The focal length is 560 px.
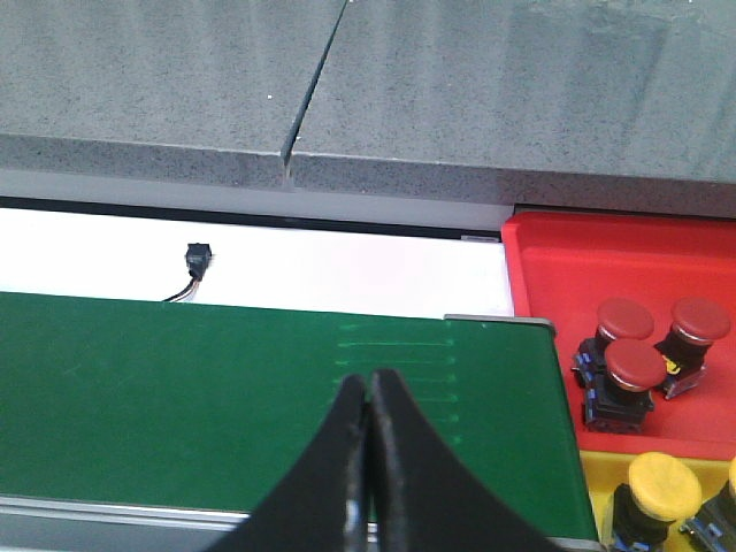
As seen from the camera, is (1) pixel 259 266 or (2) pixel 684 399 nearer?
(2) pixel 684 399

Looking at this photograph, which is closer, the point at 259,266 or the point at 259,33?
the point at 259,266

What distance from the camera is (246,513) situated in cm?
30.3

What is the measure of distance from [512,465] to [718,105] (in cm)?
49.3

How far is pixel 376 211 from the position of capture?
0.573 meters

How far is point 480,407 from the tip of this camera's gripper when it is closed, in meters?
0.253

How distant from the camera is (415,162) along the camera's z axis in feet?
1.685

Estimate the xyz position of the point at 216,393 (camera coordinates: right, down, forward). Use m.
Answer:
(-0.093, 0.082, 0.357)

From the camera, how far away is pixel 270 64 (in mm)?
658

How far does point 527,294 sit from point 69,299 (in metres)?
0.358

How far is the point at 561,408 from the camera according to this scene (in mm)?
354

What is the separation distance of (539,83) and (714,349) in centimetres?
33.2

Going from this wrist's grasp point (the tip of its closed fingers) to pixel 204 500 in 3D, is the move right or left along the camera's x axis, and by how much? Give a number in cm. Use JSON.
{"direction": "left", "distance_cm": 9.0}

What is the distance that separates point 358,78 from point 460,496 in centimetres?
61.6

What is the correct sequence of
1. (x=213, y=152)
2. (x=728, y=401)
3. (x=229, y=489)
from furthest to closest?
1. (x=213, y=152)
2. (x=728, y=401)
3. (x=229, y=489)

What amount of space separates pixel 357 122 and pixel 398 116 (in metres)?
0.044

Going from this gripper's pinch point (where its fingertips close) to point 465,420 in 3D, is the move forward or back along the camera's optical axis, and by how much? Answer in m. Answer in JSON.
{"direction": "forward", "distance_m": 0.229}

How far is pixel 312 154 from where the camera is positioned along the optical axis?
1.703 ft

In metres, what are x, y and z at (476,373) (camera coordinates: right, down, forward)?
(0.073, 0.072, 0.372)

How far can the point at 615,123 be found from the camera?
0.572 m

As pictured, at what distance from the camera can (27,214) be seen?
59.9 cm

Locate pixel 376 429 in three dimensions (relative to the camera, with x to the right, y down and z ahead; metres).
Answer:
(0.002, 0.026, 0.090)

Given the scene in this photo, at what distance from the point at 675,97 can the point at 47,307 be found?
0.636 meters

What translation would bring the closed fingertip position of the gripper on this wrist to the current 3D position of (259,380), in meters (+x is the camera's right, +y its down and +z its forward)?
(-0.071, 0.044, 0.248)

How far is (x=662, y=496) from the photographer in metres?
0.305

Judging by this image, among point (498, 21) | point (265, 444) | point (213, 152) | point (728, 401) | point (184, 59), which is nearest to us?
point (265, 444)

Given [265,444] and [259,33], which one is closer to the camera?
[265,444]
